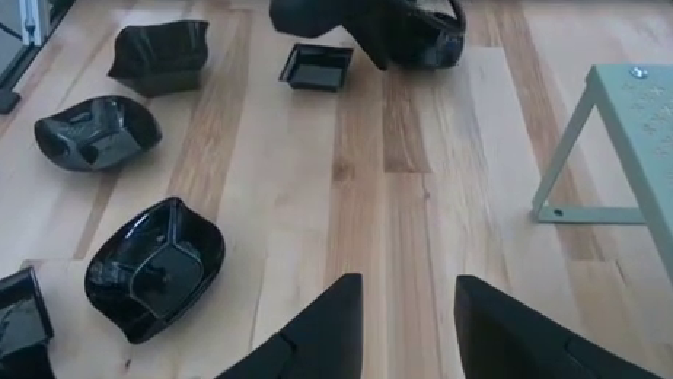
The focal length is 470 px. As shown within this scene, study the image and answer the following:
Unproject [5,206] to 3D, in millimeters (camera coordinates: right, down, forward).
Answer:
(-265, 14, 390)

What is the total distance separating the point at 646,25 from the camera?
0.526 m

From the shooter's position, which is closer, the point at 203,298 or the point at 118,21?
the point at 203,298

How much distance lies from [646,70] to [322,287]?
0.238 meters

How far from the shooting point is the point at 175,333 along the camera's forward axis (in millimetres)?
312

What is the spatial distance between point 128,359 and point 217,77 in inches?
11.38

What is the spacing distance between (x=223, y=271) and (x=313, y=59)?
24.4 cm

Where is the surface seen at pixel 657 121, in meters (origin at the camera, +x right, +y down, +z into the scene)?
(0.162, -0.034, 0.229)

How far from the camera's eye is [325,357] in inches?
2.58

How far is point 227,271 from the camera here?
0.342 m

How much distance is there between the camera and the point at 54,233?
0.370m

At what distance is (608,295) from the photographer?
31.4cm

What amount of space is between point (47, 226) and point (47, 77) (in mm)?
201

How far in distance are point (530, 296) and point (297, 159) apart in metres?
0.217

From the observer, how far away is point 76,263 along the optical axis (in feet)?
1.155

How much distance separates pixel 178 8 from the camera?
58.2 centimetres

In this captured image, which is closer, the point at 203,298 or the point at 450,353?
the point at 450,353

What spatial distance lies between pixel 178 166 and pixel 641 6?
55.5 cm

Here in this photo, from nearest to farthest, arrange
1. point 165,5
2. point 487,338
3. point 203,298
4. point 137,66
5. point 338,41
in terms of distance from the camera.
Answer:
point 487,338, point 203,298, point 137,66, point 338,41, point 165,5

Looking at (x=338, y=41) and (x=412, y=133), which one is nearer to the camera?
(x=412, y=133)

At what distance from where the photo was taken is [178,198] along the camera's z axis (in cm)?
35.6

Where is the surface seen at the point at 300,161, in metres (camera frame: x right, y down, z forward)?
(-0.030, -0.024, 0.410)

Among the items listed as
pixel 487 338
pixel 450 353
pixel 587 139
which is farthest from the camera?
pixel 587 139
